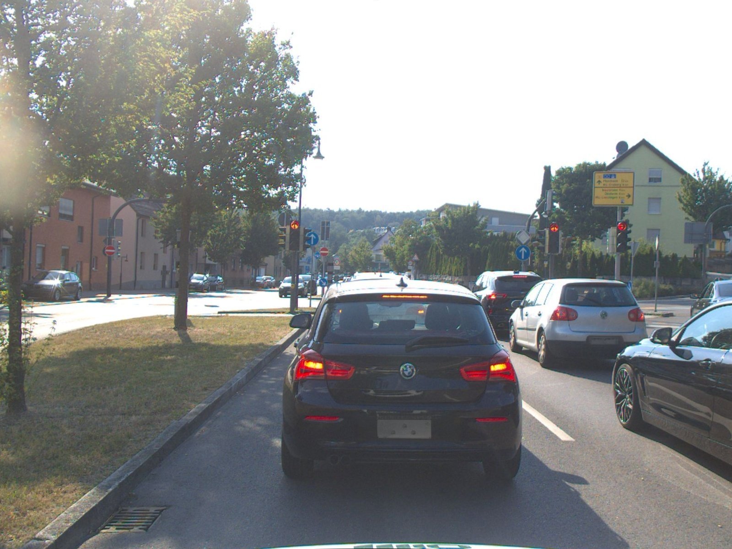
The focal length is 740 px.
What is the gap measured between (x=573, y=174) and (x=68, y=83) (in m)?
51.7

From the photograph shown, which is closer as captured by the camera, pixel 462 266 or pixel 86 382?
pixel 86 382

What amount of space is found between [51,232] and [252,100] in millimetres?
33671

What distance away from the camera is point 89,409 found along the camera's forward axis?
7.33 m

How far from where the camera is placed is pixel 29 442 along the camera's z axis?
19.4 feet

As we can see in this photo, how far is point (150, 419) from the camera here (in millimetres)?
6870

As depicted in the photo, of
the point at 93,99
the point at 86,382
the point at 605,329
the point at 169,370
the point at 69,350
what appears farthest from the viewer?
the point at 69,350

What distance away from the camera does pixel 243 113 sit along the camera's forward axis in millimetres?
16037

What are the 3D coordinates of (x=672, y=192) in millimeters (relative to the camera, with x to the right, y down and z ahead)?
(28421, -7236, 68178)

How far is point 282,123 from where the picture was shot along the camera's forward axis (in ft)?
54.9

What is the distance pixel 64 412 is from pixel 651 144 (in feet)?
228

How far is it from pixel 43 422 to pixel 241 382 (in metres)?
3.10

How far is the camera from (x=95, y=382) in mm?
9263

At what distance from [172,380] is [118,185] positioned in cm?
788

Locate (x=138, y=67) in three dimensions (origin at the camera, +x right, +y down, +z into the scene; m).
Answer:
(-2.20, -1.90, 7.15)

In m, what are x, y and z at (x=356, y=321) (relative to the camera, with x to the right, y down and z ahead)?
(-0.08, 0.38, 6.22)

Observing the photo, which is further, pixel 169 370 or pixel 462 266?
pixel 462 266

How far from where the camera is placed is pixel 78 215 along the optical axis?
165ft

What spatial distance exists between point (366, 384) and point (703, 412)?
4450 mm

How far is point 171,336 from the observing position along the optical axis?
53.0 ft

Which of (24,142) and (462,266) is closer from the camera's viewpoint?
(24,142)

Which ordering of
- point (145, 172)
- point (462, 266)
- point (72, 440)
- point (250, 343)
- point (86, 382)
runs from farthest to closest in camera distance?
1. point (462, 266)
2. point (145, 172)
3. point (250, 343)
4. point (86, 382)
5. point (72, 440)

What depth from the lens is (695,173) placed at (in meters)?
59.4
